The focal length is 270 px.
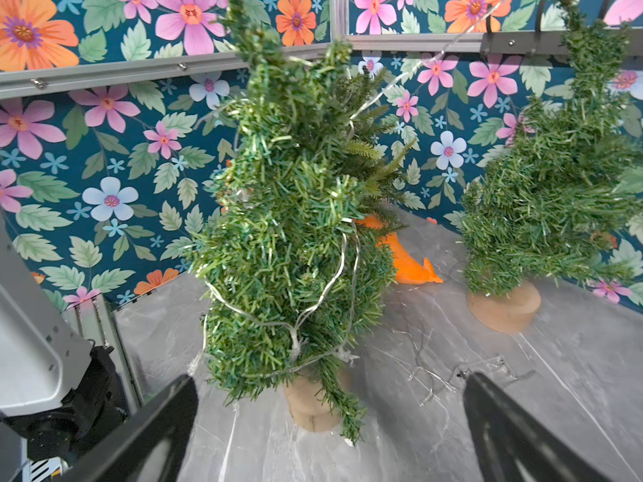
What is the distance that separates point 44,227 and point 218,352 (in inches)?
20.77

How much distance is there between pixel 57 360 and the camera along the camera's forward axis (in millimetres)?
256

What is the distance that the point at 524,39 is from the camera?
1.461ft

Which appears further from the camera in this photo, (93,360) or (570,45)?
(93,360)

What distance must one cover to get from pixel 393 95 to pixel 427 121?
4.56 inches

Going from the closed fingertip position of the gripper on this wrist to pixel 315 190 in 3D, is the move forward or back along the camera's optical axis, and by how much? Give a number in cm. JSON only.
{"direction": "forward", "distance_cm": 9.2}

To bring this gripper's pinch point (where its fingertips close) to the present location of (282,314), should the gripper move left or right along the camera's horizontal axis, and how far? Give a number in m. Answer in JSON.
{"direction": "left", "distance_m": 0.031}

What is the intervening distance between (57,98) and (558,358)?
0.904 m

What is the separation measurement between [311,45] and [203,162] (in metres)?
0.391

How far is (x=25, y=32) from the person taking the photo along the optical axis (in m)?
0.390

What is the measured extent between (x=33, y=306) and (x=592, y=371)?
705 millimetres

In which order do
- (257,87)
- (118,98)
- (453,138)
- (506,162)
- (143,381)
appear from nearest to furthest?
(257,87) < (506,162) < (143,381) < (118,98) < (453,138)

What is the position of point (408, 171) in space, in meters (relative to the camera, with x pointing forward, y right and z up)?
(0.757, 0.246, 0.184)

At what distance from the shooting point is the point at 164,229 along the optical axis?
2.088 ft

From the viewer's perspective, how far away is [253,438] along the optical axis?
37.8 cm

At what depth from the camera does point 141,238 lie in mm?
610

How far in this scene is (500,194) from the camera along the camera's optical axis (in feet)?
1.116

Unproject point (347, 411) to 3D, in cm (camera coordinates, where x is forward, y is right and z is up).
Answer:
(27.7, 2.7, -16.1)

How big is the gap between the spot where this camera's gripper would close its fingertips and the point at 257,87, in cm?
12.8

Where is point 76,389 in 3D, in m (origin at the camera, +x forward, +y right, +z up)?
(0.291, -0.259, -0.147)

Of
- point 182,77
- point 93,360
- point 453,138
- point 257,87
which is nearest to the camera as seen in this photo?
point 257,87

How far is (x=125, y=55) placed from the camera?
1.542ft

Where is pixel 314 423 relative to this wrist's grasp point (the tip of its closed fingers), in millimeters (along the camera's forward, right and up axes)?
(268, -10, -178)

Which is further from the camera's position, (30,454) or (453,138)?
(453,138)

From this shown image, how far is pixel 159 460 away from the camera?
8.4 cm

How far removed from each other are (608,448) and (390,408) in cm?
26.9
